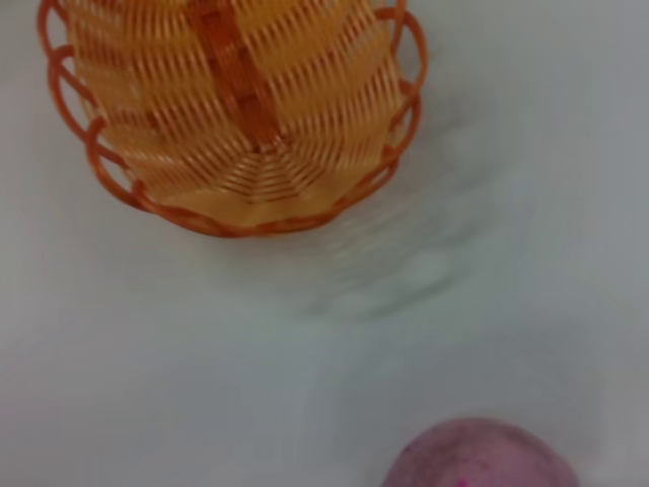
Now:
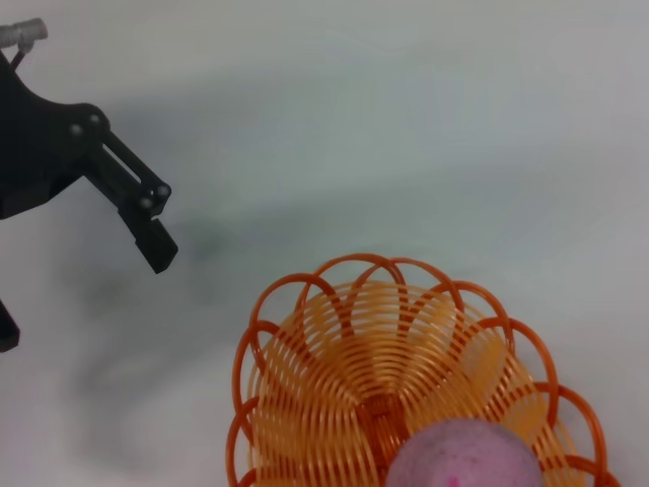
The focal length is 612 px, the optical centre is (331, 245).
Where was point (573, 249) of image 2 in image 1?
out of view
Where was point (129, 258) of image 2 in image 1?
out of view
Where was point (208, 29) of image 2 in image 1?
out of view
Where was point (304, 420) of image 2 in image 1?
[130, 20]
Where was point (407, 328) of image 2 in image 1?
out of view
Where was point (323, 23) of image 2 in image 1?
out of view
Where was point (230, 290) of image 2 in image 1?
out of view
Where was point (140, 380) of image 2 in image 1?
out of view
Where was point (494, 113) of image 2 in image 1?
out of view
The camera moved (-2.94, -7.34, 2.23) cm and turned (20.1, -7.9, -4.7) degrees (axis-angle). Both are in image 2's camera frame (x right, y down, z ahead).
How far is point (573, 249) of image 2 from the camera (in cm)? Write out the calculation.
Same point in image 1: out of view, so can't triangulate
Depth ≈ 31.9 cm
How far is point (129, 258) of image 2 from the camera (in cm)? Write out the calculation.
Same point in image 1: out of view, so can't triangulate
Depth ≈ 33.2 cm
